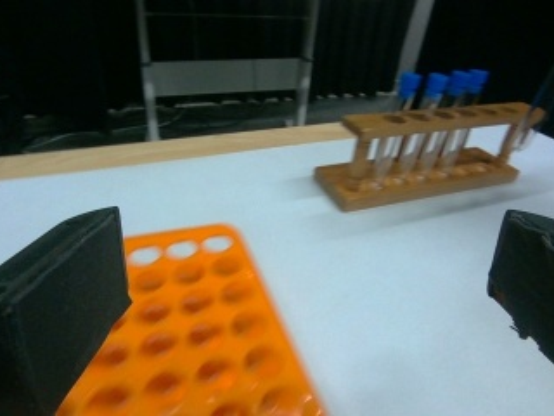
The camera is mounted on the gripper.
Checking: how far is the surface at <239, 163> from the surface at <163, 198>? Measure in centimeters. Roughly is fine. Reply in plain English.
Measured in 3D, the distance from the surface at <239, 163> to the surface at <163, 198> is 11 cm.
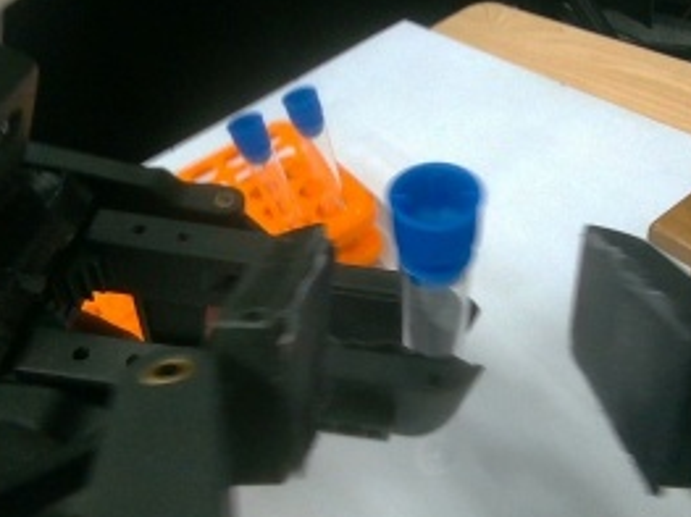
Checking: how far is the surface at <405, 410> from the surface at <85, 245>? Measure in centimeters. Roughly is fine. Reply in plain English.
Measured in 3D, the distance from the surface at <405, 410> to the surface at <85, 245> is 8 cm.
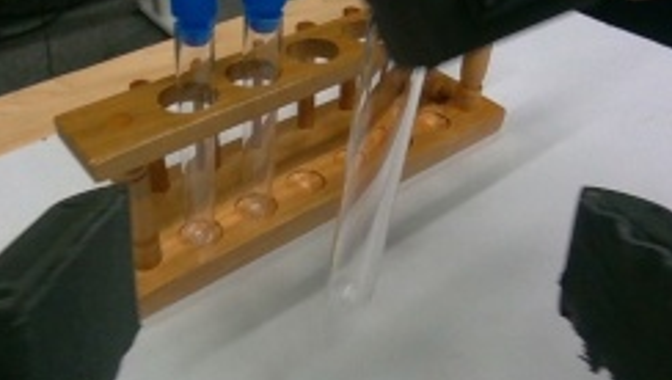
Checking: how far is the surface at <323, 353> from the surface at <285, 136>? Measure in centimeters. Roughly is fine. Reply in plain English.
Measured in 3D, the distance from the surface at <323, 353> to the surface at <285, 136> is 13 cm.
